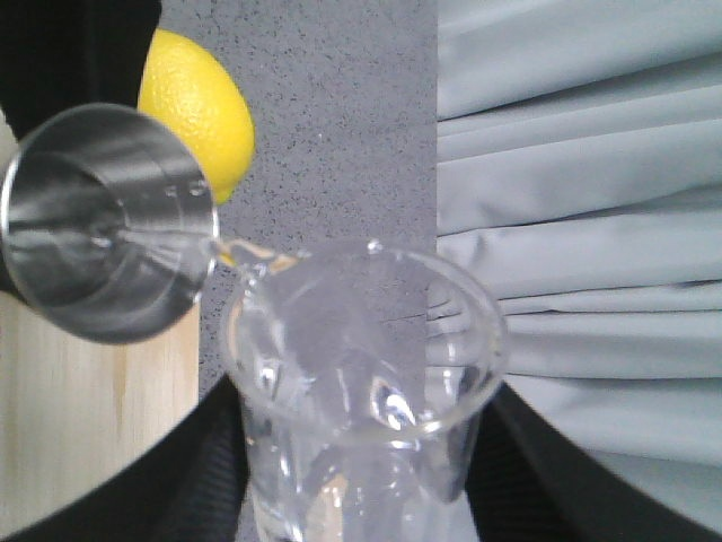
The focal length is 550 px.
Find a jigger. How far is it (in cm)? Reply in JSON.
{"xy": [108, 217], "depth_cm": 12.1}
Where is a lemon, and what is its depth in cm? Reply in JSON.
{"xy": [188, 90], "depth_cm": 24.2}
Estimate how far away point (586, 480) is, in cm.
7.5
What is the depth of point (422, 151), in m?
0.57
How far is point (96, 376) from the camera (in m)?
0.27
